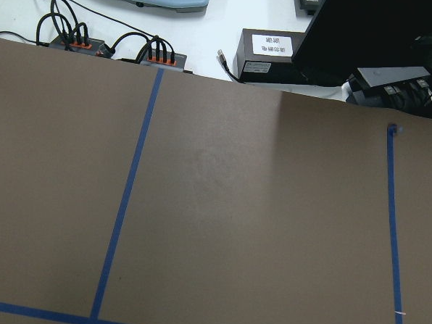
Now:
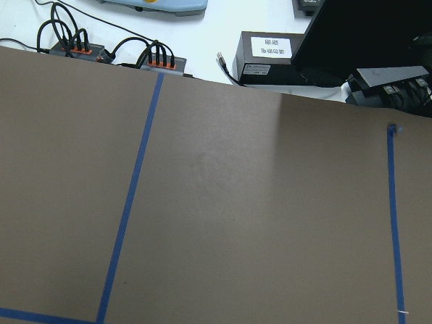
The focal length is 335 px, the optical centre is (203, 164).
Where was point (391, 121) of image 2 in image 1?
[391, 121]
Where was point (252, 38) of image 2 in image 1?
[253, 36]
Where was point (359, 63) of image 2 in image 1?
[360, 62]
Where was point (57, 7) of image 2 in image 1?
[57, 0]
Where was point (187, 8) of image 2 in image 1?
[188, 4]
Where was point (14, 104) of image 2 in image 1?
[11, 97]
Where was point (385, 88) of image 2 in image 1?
[386, 88]
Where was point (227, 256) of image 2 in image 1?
[223, 253]
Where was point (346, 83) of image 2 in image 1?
[347, 83]
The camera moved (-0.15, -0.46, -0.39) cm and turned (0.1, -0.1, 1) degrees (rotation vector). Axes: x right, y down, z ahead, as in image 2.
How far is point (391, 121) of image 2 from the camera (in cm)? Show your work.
Same point in image 1: (391, 121)
Lens distortion: small
Corrected for the turn = (391, 121) rotated by (-0.1, 0.1, -1) degrees = (391, 118)
Shift in y = 118 − 121 = -3 px, too small to triangulate
Depth ≈ 57.9 cm
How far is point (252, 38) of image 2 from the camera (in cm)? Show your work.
Same point in image 1: (253, 36)
Lens distortion: small
Corrected for the turn = (253, 36) rotated by (-0.1, 0.1, -1) degrees = (251, 36)
Shift in y = 36 − 38 = -2 px, too small to triangulate
Depth ≈ 67.2 cm
